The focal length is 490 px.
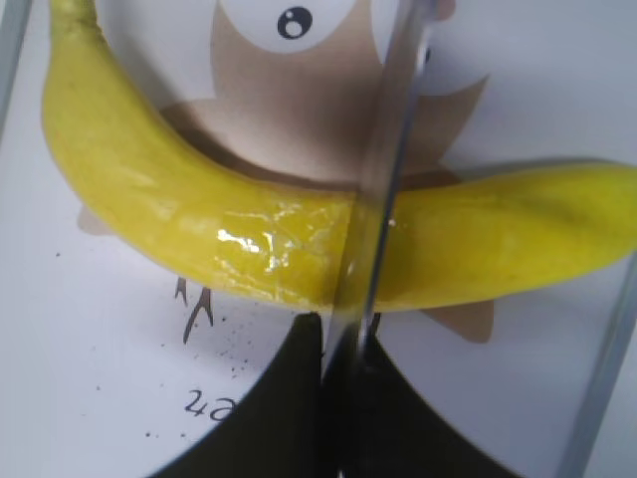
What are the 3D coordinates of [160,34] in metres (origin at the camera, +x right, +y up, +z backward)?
(-0.046, 0.054, -0.141)

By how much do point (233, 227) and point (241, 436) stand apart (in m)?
0.057

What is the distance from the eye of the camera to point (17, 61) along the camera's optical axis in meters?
0.143

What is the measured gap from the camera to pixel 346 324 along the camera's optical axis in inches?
4.25

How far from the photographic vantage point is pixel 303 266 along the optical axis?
4.68 inches

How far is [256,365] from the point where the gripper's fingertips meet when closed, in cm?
4.3

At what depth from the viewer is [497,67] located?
0.143m

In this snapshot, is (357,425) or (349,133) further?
(349,133)

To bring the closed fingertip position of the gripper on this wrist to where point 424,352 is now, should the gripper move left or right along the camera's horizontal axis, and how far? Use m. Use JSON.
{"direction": "right", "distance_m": 0.030}

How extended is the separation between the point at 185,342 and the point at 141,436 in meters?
0.035

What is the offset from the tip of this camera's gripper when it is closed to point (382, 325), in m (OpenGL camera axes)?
(0.017, 0.001, -0.033)

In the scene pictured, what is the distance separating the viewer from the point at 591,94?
145mm

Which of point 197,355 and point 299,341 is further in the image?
point 197,355

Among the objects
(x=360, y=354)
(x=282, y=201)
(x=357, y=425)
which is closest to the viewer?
(x=357, y=425)

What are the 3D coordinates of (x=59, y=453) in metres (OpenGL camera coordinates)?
(-0.085, -0.074, -0.159)

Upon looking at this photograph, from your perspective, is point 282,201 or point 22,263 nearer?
point 282,201

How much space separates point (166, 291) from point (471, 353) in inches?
3.82

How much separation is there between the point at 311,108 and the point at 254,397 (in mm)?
88

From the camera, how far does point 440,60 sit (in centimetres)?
14.2

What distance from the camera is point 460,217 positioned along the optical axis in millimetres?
115

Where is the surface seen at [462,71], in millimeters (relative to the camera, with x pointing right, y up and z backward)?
(41, 44, -142)

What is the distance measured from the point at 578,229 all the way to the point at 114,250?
0.128 m

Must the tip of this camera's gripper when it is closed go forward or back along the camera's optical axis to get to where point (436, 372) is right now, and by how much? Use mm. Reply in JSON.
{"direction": "forward", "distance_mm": 35}

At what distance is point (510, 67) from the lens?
0.469ft

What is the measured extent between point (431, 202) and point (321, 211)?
2.6cm

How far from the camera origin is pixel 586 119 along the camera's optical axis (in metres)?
0.146

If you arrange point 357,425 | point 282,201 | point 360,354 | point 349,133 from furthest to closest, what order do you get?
point 349,133 → point 282,201 → point 360,354 → point 357,425
